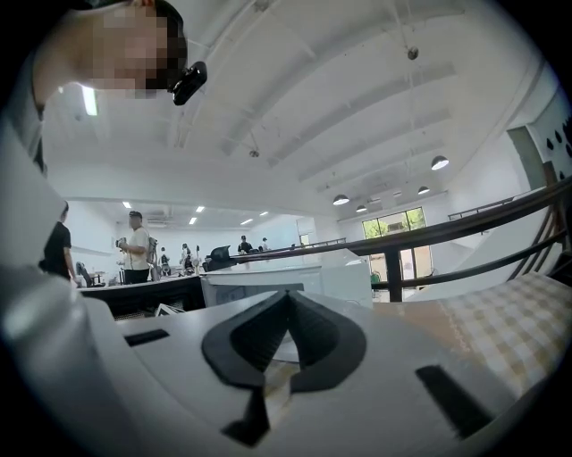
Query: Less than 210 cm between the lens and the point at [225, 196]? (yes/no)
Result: no
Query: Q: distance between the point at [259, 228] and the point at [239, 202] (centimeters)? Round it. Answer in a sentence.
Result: That's roughly 281 cm.
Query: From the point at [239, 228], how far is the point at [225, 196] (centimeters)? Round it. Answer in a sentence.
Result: The distance is about 296 cm.
